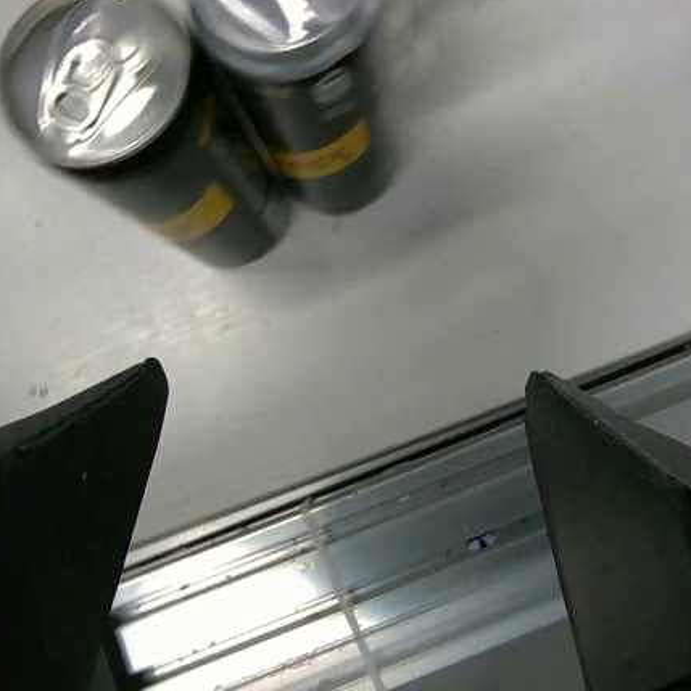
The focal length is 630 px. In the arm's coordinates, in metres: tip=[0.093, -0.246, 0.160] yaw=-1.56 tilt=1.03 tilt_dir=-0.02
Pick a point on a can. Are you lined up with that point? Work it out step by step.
Can: at (103, 79)
Spot straight below the gripper: (339, 392)
Offset right in the image ≈ -0.065 m
Offset up in the image ≈ 0.079 m
Image right, in the arm's axes = (cos(yaw), sin(yaw)) = (cos(-1.56), sin(-1.56)) = (0.011, -1.000)
Image up, in the arm's axes = (-sin(yaw), cos(yaw)) = (1.000, 0.011)
Move = offset right * image right + offset up * image up = -0.065 * (0.011, -1.000) + 0.079 * (1.000, 0.011) = (0.078, 0.066) m
Goal = tip + move = (0.093, -0.246) + (0.078, 0.066) = (0.171, -0.180) m
Length of the move = sqrt(0.078^2 + 0.066^2) = 0.102 m
Lined up (within 0.02 m)? 0.102 >= 0.02, so no
